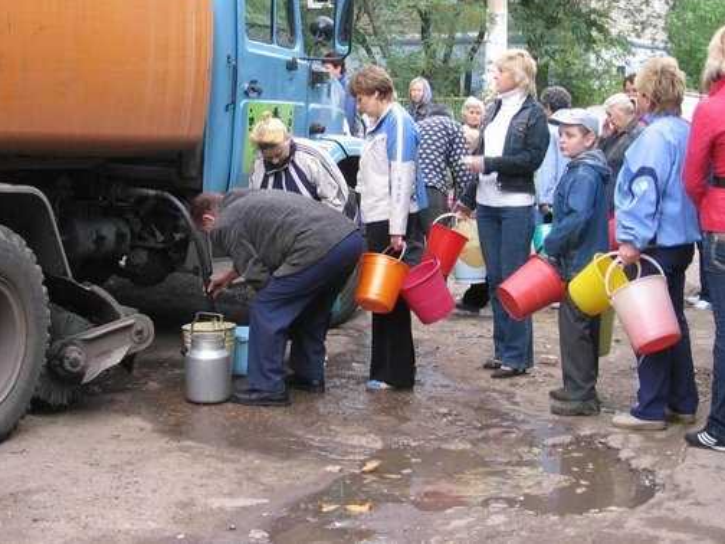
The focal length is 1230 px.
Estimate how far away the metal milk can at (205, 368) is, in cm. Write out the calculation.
Endpoints: (208, 331), (208, 404)
Real span ≈ 37.9 cm
Span in the image = 404 - 331 = 73 px
Depth = focal length * real span / span in the image = 1230 * 37.9 / 73 = 638.6 cm
